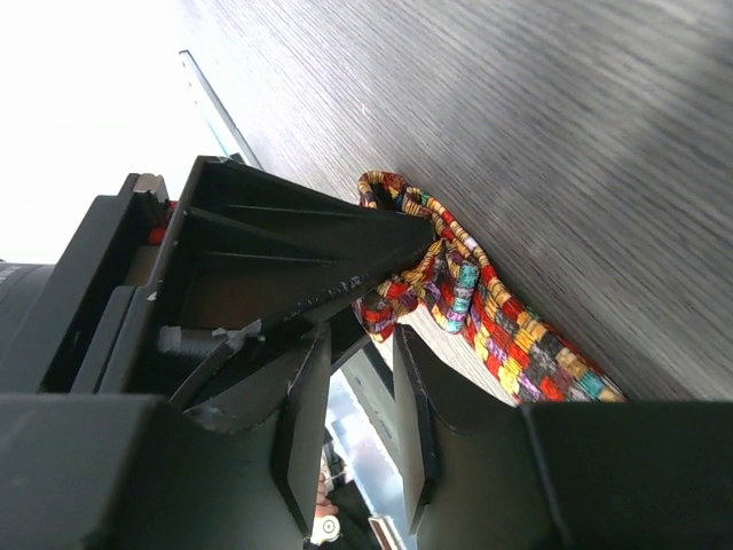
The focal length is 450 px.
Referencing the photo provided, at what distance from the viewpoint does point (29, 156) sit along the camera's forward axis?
0.60 m

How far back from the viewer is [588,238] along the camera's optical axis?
0.10m

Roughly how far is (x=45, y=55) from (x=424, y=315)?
1.941 ft

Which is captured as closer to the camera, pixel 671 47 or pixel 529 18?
pixel 671 47

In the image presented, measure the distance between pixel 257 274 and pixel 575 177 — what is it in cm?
8.7

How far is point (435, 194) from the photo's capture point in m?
0.16

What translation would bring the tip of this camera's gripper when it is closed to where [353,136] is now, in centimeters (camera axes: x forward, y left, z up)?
(5.1, 0.4, 8.0)

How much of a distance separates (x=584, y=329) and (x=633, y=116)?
5.6 cm

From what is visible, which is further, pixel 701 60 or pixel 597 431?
pixel 701 60

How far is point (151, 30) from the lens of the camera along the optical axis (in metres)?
0.57

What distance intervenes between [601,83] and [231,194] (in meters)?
0.11

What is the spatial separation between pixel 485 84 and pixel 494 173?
0.02m

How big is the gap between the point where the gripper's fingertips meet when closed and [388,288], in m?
0.02

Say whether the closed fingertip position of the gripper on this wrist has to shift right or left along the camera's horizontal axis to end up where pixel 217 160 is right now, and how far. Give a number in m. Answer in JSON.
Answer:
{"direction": "left", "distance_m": 0.043}

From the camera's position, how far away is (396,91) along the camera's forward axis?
5.97 inches

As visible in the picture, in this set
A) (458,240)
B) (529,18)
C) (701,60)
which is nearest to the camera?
(701,60)

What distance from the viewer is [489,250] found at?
141 millimetres

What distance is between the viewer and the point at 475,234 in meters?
0.14

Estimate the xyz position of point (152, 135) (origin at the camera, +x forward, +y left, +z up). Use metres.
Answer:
(0.676, 0.327, 0.211)

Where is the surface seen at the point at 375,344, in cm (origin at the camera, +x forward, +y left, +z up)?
(30.5, -0.5, -4.7)

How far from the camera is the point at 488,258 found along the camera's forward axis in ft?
0.47

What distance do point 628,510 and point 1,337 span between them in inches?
4.99

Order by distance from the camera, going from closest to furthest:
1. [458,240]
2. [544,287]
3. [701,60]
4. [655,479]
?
1. [655,479]
2. [701,60]
3. [544,287]
4. [458,240]

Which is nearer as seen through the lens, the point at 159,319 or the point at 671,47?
the point at 671,47

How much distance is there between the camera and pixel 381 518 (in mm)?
647

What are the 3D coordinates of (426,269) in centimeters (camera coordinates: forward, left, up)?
(15.5, -2.0, 0.2)

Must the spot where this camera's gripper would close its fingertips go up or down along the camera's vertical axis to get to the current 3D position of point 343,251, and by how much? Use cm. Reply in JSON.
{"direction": "up", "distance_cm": 2.5}
